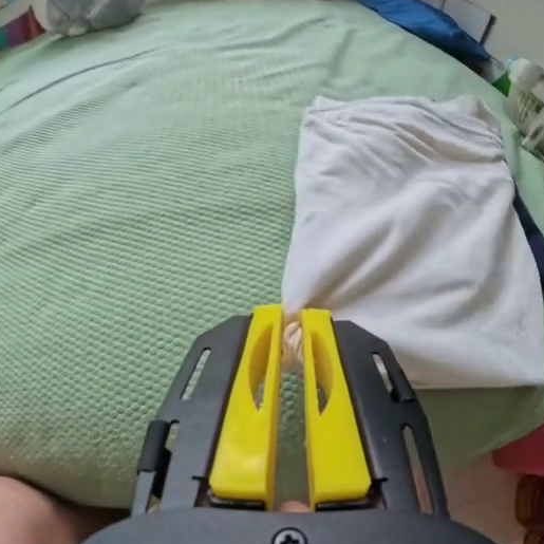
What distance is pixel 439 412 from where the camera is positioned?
7.60 inches

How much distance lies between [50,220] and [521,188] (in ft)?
1.833

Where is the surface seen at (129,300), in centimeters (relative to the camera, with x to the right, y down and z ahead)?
(-11.1, 1.9, 21.7)

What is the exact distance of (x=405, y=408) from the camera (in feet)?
0.228

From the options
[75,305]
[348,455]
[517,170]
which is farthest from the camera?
[517,170]

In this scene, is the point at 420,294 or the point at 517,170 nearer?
the point at 420,294

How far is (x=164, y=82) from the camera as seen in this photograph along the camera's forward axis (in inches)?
15.88

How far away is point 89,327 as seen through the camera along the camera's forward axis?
20.6 centimetres

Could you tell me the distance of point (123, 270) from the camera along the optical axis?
23.0 cm

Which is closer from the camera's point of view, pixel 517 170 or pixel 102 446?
pixel 102 446

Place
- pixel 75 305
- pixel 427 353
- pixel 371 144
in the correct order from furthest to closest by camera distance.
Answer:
pixel 371 144 > pixel 75 305 > pixel 427 353

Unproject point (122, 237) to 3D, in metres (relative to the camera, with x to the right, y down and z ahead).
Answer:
(-0.133, -0.034, 0.247)

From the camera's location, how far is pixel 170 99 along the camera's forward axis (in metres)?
0.369

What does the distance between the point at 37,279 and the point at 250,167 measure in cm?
22.8

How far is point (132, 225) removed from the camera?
25.3 cm

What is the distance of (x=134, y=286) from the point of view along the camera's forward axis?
0.730 feet

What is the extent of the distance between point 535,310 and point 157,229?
1.112 ft

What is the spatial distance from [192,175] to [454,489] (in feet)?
2.684

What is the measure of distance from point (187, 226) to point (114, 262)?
69 millimetres

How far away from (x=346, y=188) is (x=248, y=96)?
0.727 ft

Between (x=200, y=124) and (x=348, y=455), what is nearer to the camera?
(x=348, y=455)

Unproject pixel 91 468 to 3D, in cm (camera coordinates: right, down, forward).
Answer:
(-14.4, 14.1, 17.0)

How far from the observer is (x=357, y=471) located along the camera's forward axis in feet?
0.181
